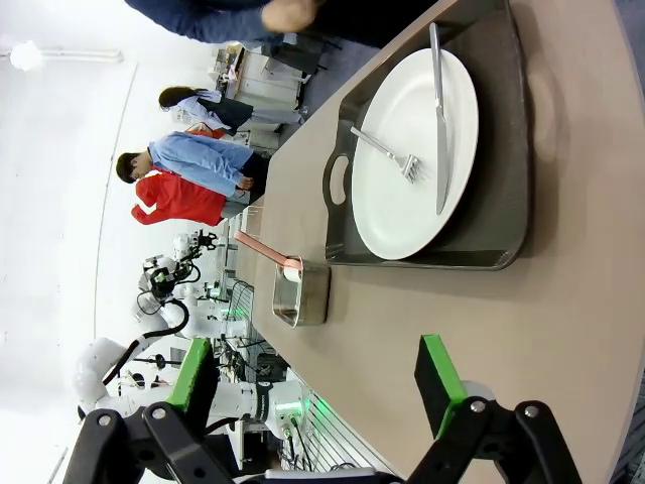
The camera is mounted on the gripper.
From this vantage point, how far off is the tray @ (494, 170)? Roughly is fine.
0.31 m or so.
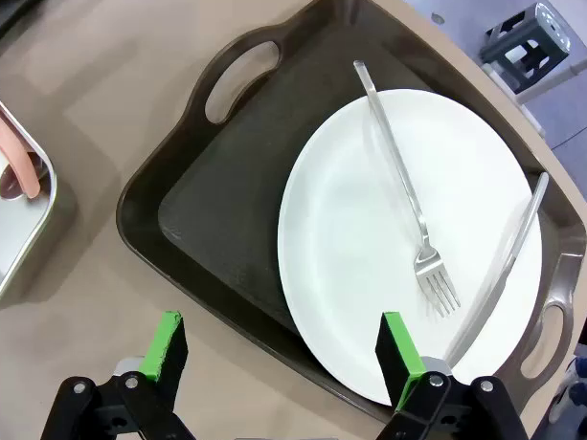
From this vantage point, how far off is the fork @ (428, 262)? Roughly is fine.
0.26 m or so.
